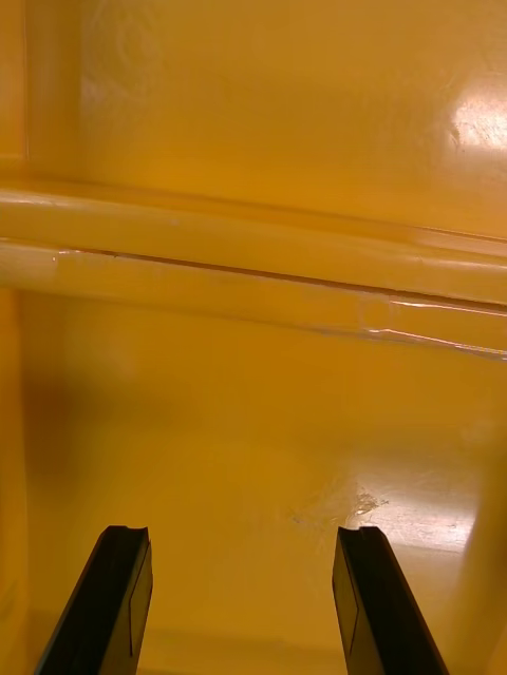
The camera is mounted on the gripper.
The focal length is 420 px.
The estimated depth of the spot at x=361, y=387 from the camera is 21 cm.
Behind the spot at x=379, y=66, at a greater camera distance, sits the spot at x=170, y=348, by 4 cm.
When the spot at x=148, y=200 and the spot at x=239, y=522 are compared by camera distance, the farther is the spot at x=239, y=522.
The distance between the lens and the spot at x=192, y=504 is 24 cm.
Along the camera's viewing axis, the spot at x=465, y=359 is 21 cm out.
The Euclidean distance from the spot at x=465, y=359 to the spot at x=239, y=522 measures 15 cm.
